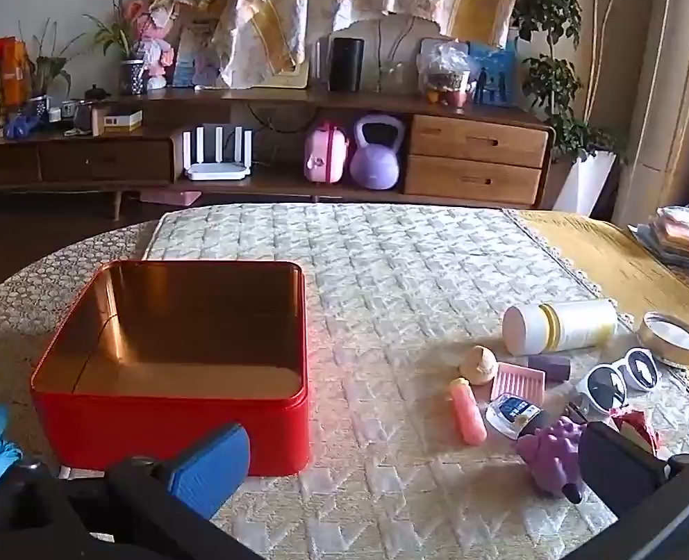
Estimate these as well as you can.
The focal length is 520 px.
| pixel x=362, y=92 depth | 192 cm |
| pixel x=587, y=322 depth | 44 cm |
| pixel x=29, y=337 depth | 44 cm |
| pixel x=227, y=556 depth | 6 cm |
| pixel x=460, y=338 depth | 47 cm |
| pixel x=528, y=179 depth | 180 cm |
